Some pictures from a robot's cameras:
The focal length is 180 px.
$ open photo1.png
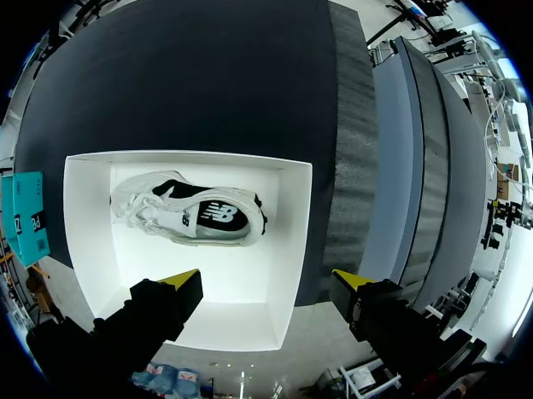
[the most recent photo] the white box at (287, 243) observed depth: 27cm
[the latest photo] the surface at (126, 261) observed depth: 30cm
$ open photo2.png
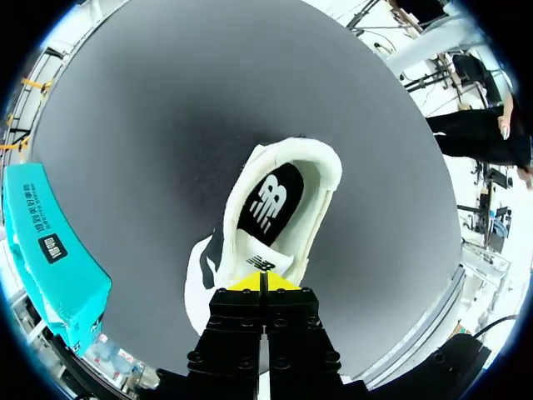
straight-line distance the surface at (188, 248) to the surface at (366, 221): 28cm
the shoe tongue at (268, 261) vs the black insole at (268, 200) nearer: the shoe tongue
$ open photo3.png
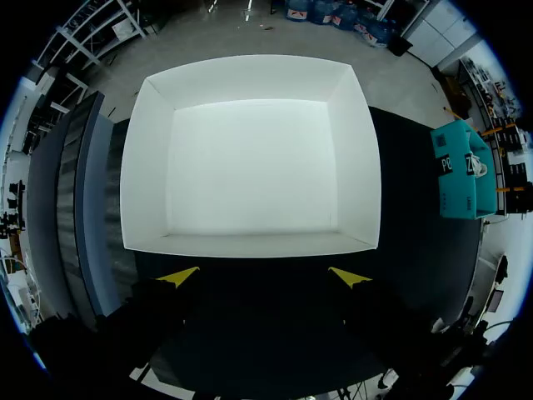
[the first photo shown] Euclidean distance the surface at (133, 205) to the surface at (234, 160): 17cm
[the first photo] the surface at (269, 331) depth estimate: 28cm
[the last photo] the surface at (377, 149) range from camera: 21cm
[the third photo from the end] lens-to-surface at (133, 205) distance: 22cm
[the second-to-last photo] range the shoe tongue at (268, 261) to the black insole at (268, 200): 7cm
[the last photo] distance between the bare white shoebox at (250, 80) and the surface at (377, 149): 26cm
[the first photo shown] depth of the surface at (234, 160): 24cm
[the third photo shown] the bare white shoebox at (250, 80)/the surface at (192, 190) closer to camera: the bare white shoebox at (250, 80)
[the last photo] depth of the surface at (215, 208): 35cm
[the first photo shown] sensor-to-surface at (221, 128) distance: 31cm
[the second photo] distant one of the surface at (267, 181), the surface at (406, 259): the surface at (406, 259)
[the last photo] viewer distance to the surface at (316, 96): 33cm
